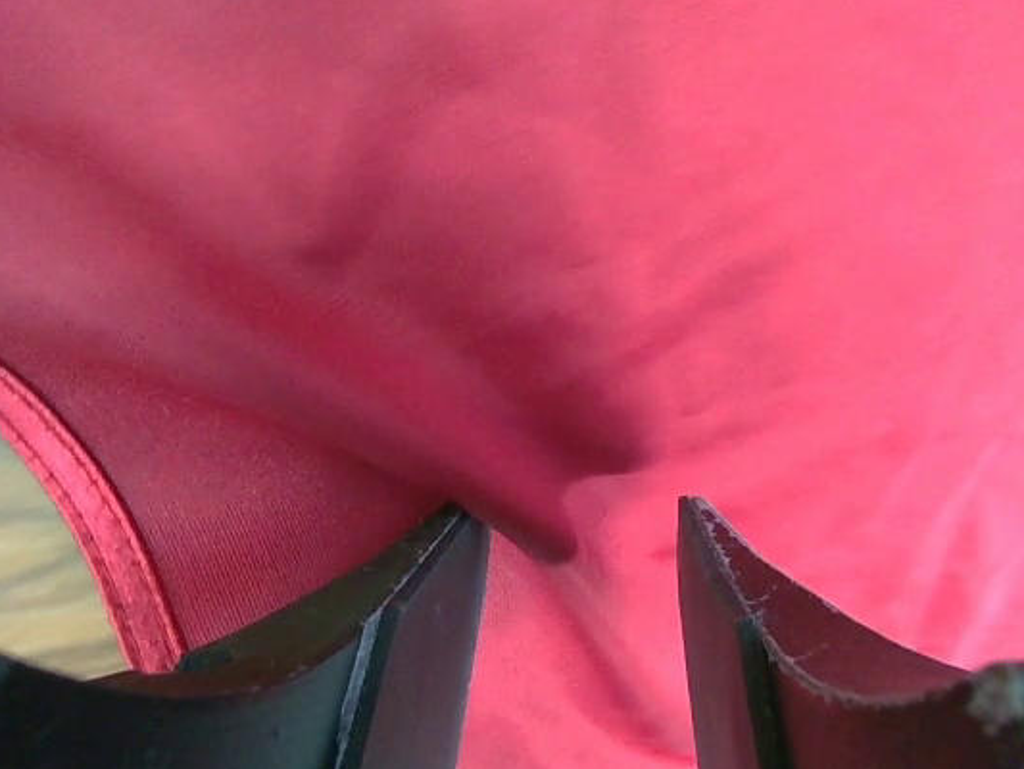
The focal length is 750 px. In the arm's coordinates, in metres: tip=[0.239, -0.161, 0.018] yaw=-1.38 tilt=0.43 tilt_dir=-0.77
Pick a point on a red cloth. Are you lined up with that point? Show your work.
Red cloth: at (556, 223)
Where the gripper would land: (570, 488)
Error right in the image ≈ -0.001 m
Error up in the image ≈ 0.057 m
Image right, in the arm's axes = (cos(yaw), sin(yaw)) = (cos(-1.38), sin(-1.38)) = (0.190, -0.982)
Image up, in the arm's axes = (-sin(yaw), cos(yaw)) = (0.982, 0.190)
Move = error right × image right + error up × image up = -0.001 × (0.190, -0.982) + 0.057 × (0.982, 0.190) = (0.056, 0.012) m
New position = tip + move = (0.239, -0.161) + (0.056, 0.012) = (0.295, -0.149) m
Distance to move = √(0.056² + 0.012²) = 0.057 m
Lined up (within 0.02 m)? 0.057 ≥ 0.02, so no
